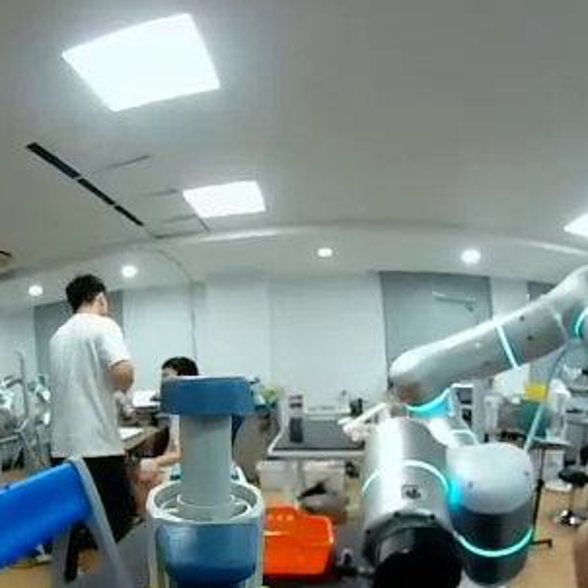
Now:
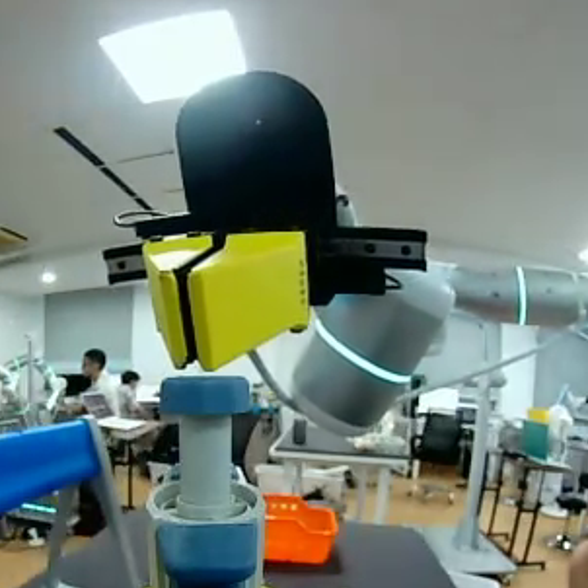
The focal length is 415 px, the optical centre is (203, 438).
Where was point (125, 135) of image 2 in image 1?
[98, 144]
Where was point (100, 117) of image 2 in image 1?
[71, 130]
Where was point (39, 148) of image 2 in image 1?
[13, 166]
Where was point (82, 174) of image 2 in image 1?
[59, 187]
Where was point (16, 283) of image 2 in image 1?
[4, 299]
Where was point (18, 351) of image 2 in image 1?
[10, 368]
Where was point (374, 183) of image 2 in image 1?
[353, 172]
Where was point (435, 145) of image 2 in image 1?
[410, 129]
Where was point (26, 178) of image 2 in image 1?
[3, 195]
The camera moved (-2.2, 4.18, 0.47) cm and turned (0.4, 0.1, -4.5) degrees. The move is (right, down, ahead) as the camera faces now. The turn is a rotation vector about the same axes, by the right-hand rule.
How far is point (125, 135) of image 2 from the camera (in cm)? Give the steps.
In image 1: (98, 144)
Lens distortion: too large to triangulate
Depth ≈ 201.2 cm
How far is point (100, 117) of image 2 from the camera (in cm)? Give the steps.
In image 1: (71, 130)
Lens distortion: too large to triangulate
Depth ≈ 179.2 cm
